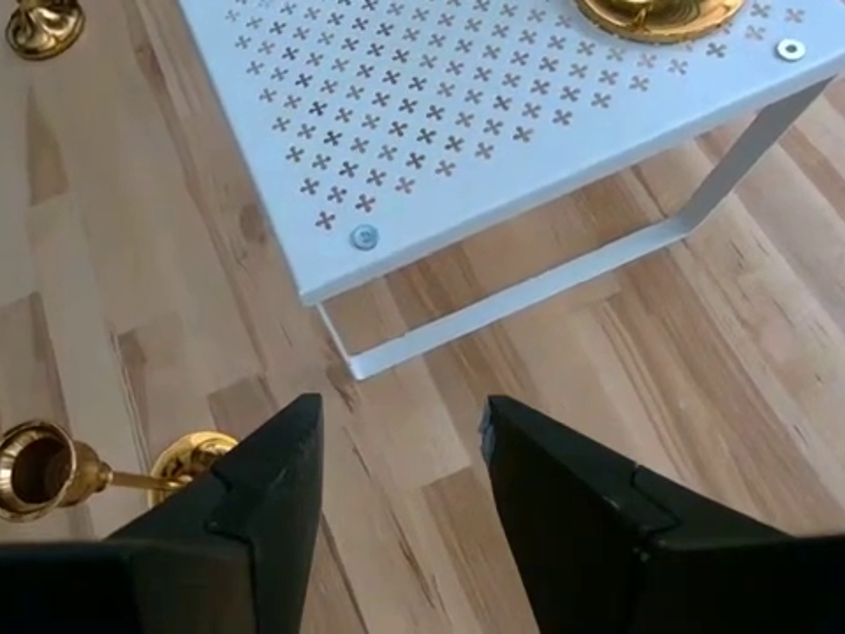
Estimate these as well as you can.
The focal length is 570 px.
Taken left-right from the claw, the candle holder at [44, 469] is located 121 mm left.
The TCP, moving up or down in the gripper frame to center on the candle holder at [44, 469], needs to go 64 mm down.
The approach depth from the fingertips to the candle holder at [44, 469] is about 73 mm.
